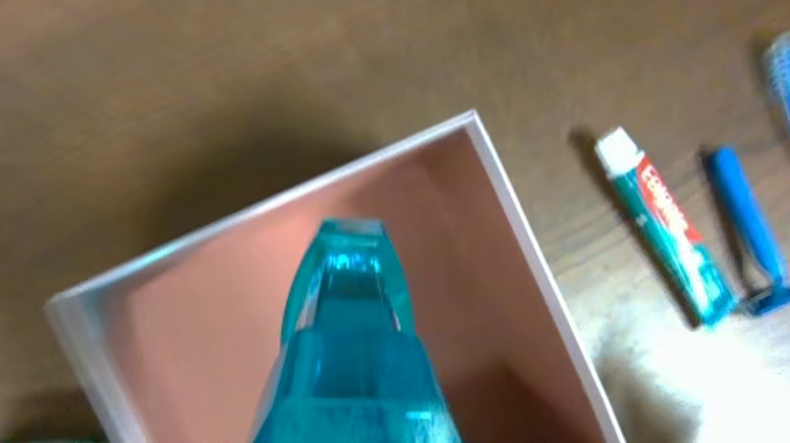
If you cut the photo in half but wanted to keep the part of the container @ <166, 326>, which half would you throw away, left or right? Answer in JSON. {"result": "right"}
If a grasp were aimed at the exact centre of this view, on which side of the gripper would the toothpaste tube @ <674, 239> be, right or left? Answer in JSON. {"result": "right"}
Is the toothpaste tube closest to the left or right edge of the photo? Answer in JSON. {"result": "right"}
